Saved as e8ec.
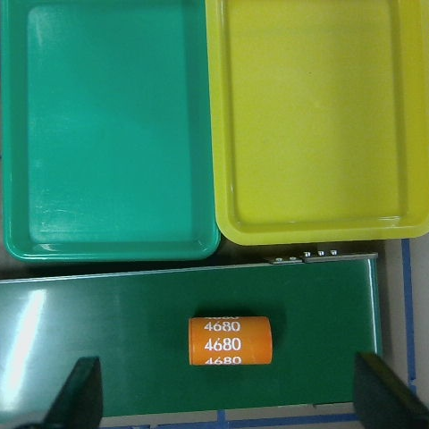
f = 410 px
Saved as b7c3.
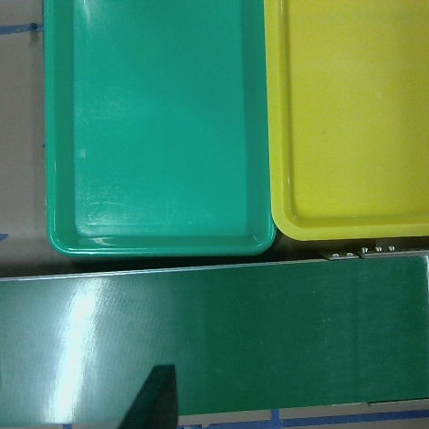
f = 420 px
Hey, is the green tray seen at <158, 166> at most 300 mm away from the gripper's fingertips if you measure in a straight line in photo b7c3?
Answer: No.
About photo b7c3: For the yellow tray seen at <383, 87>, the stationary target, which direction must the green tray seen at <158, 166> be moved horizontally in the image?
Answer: Right.
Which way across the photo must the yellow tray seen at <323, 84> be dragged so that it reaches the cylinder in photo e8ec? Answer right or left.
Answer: Left.
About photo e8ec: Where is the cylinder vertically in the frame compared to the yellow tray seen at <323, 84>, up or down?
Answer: Down.
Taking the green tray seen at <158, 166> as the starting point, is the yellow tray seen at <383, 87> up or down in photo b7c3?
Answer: Up.
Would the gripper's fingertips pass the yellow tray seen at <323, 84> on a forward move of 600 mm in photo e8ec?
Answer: Yes.
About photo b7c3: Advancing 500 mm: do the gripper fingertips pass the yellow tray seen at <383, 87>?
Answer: Yes.
